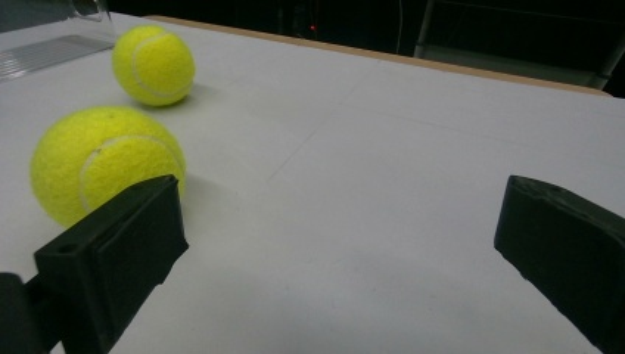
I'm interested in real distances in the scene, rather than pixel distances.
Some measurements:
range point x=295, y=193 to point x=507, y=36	156.7 centimetres
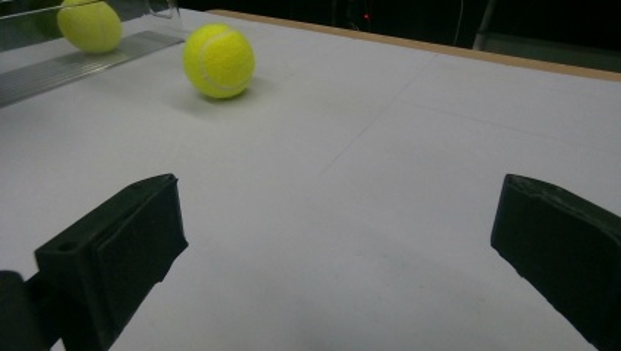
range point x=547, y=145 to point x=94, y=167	34.0 centimetres
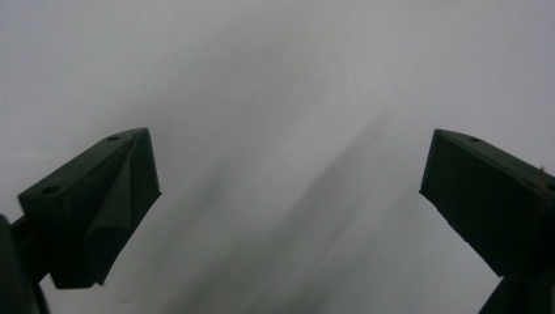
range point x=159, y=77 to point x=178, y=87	1.0 centimetres
